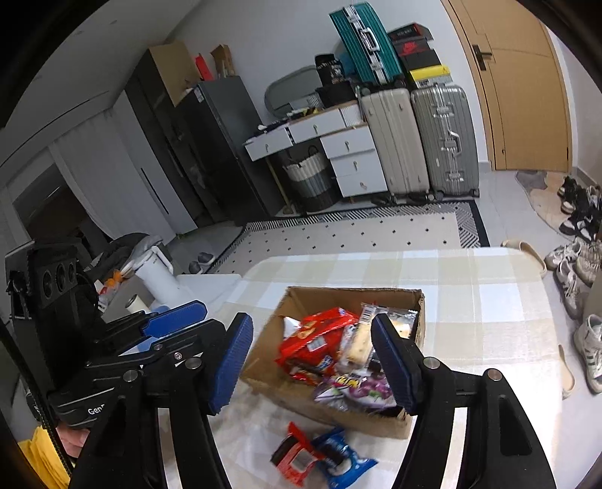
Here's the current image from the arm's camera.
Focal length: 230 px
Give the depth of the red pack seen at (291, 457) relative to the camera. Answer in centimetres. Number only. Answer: 19.6
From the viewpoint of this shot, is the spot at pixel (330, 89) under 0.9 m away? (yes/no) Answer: no
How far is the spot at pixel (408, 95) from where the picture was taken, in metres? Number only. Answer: 1.015
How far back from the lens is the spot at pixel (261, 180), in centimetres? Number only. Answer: 196.7
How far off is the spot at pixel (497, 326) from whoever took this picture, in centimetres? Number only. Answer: 24.9
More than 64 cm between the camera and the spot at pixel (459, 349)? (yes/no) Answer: no
